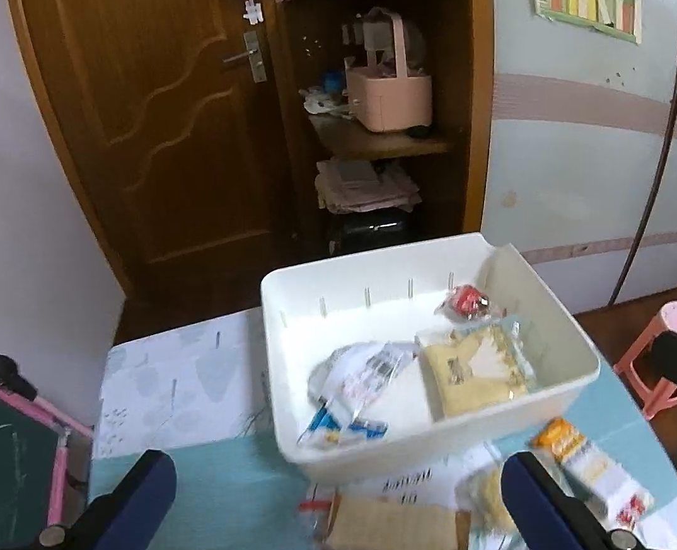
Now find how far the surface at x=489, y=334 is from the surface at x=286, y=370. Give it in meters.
0.234 meters

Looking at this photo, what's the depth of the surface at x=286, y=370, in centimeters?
Roughly 42.5 centimeters.

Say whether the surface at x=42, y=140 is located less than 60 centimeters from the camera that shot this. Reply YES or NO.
NO

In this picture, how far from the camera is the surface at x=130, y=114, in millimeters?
Roughly 1156 millimeters from the viewpoint.

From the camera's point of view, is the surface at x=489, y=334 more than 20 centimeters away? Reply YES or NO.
YES

